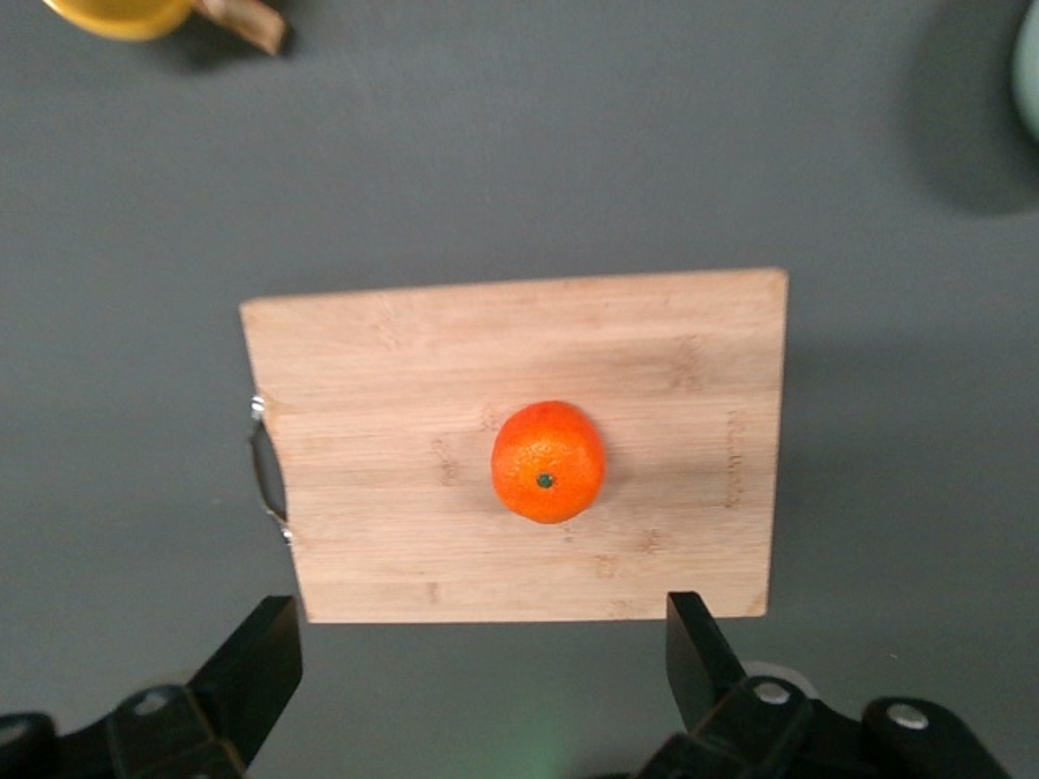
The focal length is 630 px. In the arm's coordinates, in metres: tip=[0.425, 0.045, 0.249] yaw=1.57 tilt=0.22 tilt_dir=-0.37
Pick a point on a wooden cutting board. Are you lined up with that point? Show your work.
Wooden cutting board: pixel (387, 388)
Where the gripper would land: (537, 384)
Error right in the image: about -0.097 m
Error up in the image: about -0.002 m
Image right, in the arm's axes = (cos(yaw), sin(yaw)) = (cos(1.57), sin(1.57)) = (0.001, 1.000)
Image up, in the arm's axes = (-sin(yaw), cos(yaw)) = (-1.000, 0.001)
Move = error right * image right + error up * image up = -0.097 * (0.001, 1.000) + (-0.002) * (-1.000, 0.001) = (0.002, -0.097) m
Target = tip + move = (0.425, 0.045) + (0.002, -0.097) = (0.427, -0.052) m
Length of the move = sqrt(0.002^2 + (-0.097)^2) = 0.097 m
Lined up (within 0.02 m)? 0.097 >= 0.02, so no
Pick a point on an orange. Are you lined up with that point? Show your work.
Orange: pixel (546, 455)
Where the gripper would land: (537, 384)
Error right in the image: about 0.008 m
Error up in the image: about -0.025 m
Image right, in the arm's axes = (cos(yaw), sin(yaw)) = (cos(1.57), sin(1.57)) = (0.001, 1.000)
Image up, in the arm's axes = (-sin(yaw), cos(yaw)) = (-1.000, 0.001)
Move = error right * image right + error up * image up = 0.008 * (0.001, 1.000) + (-0.025) * (-1.000, 0.001) = (0.025, 0.008) m
Target = tip + move = (0.425, 0.045) + (0.025, 0.008) = (0.450, 0.053) m
Length of the move = sqrt(0.025^2 + 0.008^2) = 0.026 m
Lined up (within 0.02 m)? 0.026 >= 0.02, so no
